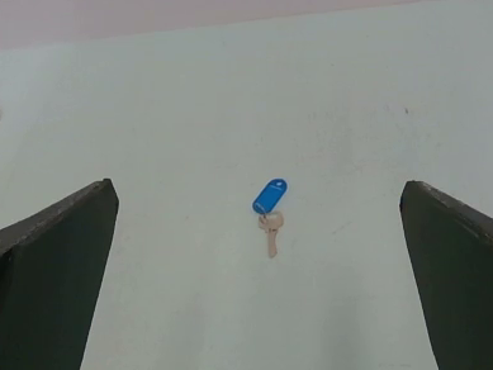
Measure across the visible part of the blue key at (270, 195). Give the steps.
Real size: about 4.6 cm
Endpoints: (257, 213), (283, 180)
Apparent size = sqrt((283 - 257)^2 + (213 - 180)^2) = 42 px
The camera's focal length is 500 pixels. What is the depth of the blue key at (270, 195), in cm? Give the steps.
Distance from the camera = focal length * real size / apparent size = 500 * 4.6 / 42 = 54.8 cm
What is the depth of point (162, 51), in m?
0.764
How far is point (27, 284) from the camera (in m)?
0.094
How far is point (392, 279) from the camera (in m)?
0.433
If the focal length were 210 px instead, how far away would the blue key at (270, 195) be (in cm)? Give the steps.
Distance from the camera = focal length * real size / apparent size = 210 * 4.6 / 42 = 23.0 cm
